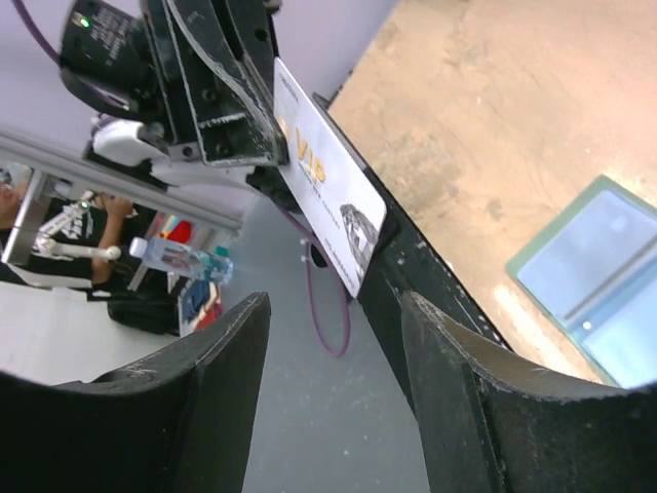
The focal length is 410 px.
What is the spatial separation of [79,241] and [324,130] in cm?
145.8

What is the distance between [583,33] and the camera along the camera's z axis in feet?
1.175

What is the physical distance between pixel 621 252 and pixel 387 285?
228mm

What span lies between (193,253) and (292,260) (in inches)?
9.42

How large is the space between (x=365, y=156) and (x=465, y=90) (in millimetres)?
160

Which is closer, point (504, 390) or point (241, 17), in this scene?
point (504, 390)

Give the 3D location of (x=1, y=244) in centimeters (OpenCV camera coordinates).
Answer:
(-91.0, -2.1, 108.3)

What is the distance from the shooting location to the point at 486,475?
67mm

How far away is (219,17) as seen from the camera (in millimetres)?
206

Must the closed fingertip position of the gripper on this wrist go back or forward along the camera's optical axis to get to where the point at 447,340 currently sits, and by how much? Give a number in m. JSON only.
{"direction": "back", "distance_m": 0.051}

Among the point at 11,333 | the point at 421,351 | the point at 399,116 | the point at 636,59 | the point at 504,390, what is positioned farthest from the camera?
the point at 11,333

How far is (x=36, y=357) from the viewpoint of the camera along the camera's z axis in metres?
2.242

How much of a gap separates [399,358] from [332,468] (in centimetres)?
14.9

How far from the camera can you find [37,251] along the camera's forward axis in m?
1.194

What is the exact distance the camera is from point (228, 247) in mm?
842

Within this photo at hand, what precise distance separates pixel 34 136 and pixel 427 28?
608 mm

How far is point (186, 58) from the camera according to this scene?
0.211m

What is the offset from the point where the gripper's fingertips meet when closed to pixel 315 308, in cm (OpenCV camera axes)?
(-2.7, 5.7, 39.8)

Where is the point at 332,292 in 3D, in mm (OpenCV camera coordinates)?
(-6, 51, 527)

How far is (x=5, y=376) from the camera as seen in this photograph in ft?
0.120

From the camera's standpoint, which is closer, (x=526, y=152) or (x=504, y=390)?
(x=504, y=390)

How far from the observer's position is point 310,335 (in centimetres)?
53.9

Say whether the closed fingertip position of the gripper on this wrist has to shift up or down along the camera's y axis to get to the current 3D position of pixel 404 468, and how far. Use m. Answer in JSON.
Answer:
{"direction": "down", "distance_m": 0.181}

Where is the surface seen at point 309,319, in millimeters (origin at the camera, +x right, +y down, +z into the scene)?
(-37, 91, 550)

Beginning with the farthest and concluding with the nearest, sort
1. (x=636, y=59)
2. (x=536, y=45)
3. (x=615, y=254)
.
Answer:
1. (x=536, y=45)
2. (x=636, y=59)
3. (x=615, y=254)

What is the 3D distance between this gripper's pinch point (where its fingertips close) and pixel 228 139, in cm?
12.6

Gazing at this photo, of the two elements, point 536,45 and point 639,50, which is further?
point 536,45
